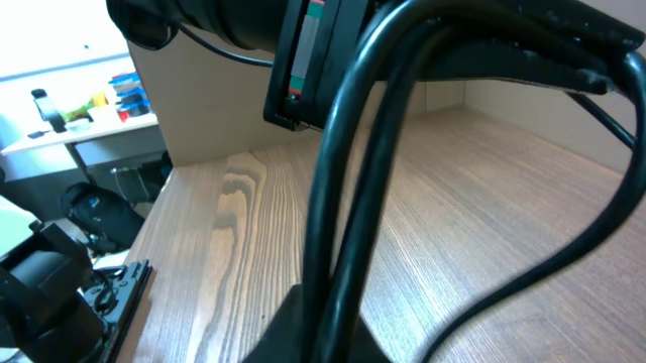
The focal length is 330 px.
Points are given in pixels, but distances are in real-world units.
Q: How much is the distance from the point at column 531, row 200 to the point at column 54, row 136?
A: 92.8 in
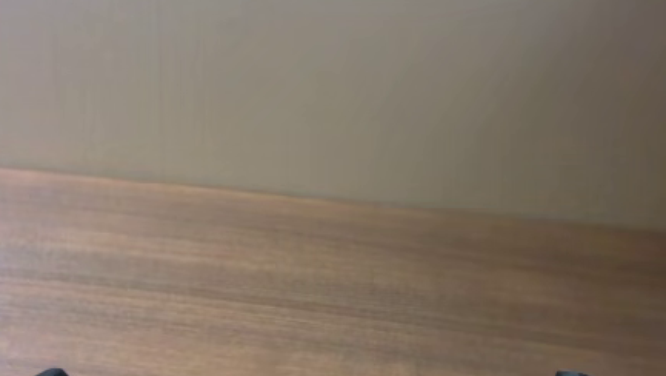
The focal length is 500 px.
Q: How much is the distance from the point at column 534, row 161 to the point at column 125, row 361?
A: 19.8 in
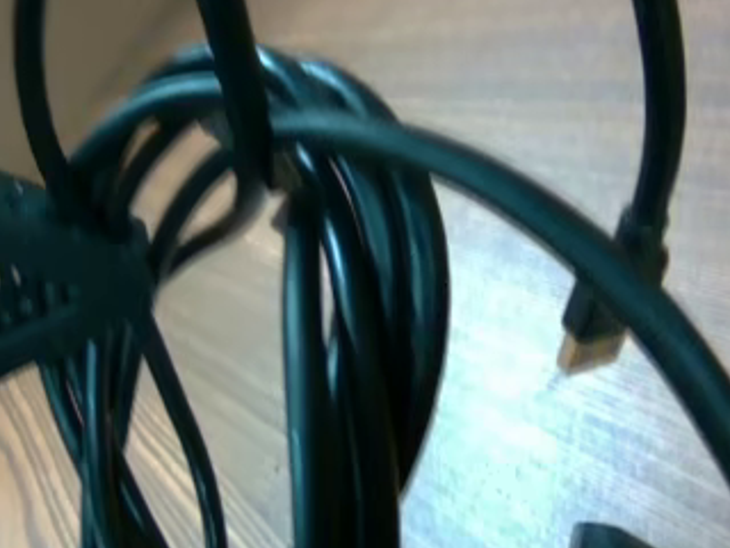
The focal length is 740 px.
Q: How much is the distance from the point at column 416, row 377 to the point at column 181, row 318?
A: 16.6 in
